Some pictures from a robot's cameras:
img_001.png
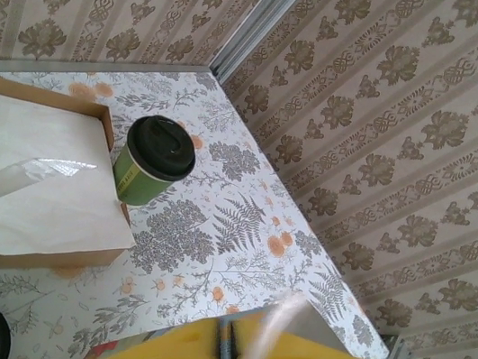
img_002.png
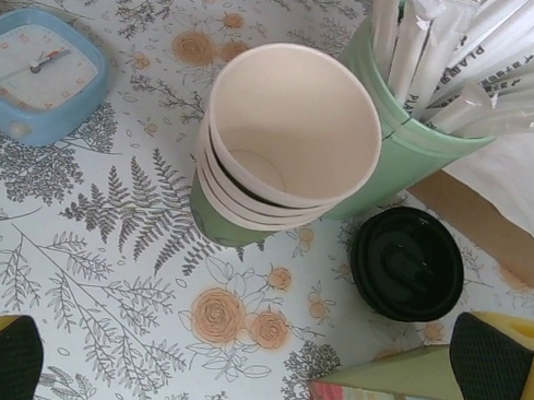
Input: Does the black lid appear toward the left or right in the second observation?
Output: right
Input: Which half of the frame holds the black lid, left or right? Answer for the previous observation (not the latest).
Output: left
